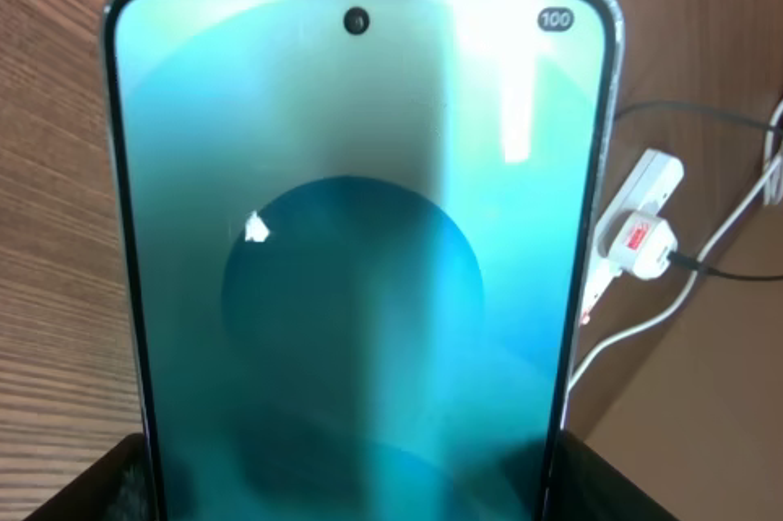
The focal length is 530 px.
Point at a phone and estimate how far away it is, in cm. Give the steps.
Pixel: (361, 124)
Opposite edges: (129, 275), (582, 275)
Span in the image = 582 - 129 = 453 px
Physical span ≈ 6.8 cm
Distance from the camera = focal length · physical span / span in the image = 530 · 6.8 / 453 = 8.0 cm
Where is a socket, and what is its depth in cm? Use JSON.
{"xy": [653, 179], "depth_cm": 45.0}
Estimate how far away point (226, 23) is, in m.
0.069
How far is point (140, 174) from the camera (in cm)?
7.4
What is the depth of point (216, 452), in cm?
8.8
